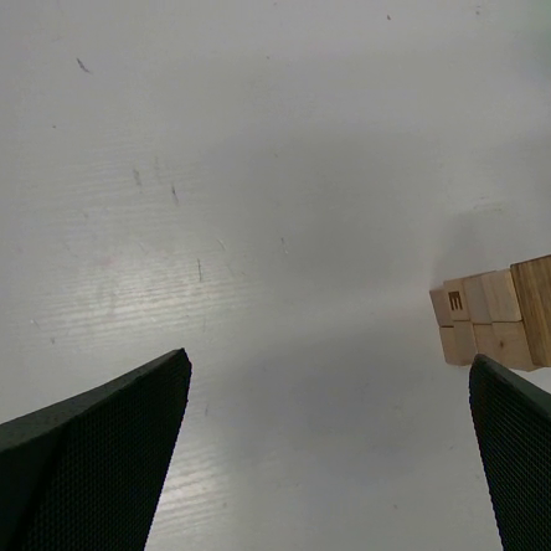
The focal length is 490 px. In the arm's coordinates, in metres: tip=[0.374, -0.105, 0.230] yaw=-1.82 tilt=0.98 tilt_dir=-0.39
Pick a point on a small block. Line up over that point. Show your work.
Small block: pixel (498, 284)
Spot straight below the gripper: (278, 348)
Offset right in the picture ≈ 0.119 m
Offset up in the picture ≈ 0.040 m
Picture right, in the arm's axes = (cos(yaw), sin(yaw)) = (cos(-1.82), sin(-1.82)) = (-0.247, -0.969)
Picture up, in the arm's axes = (-sin(yaw), cos(yaw)) = (0.969, -0.247)
Move = offset right × picture right + offset up × picture up = 0.119 × (-0.247, -0.969) + 0.040 × (0.969, -0.247) = (0.009, -0.125) m
Goal = tip + move = (0.374, -0.105) + (0.009, -0.125) = (0.383, -0.230) m
Distance to move = √(0.009² + (-0.125)²) = 0.125 m
Lined up already (within 0.02 m)? 0.125 ≥ 0.02, so no
